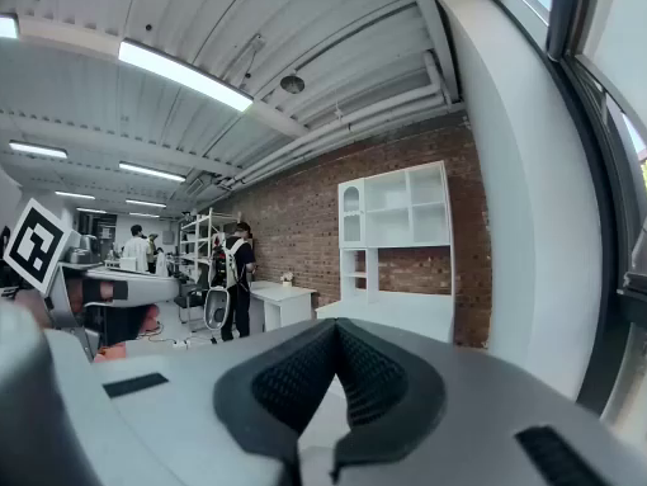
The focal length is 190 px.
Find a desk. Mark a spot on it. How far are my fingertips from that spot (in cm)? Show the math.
Where the fingertips would meet: at (328, 318), depth ≈ 10.7 cm
Desk: at (396, 310), depth ≈ 139.2 cm
Ahead = object depth − fingertip depth = 139.2 − 10.7 = 128.5 cm
Right of the fingertips ≈ 43.7 cm
Down from the fingertips ≈ 58.3 cm
Straight-line distance = √(ahead² + right² + down²) = √(128.5² + 43.7² + 58.3²) = 147.7 cm
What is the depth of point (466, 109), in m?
1.464
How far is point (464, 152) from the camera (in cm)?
148.2
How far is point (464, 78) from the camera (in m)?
1.041
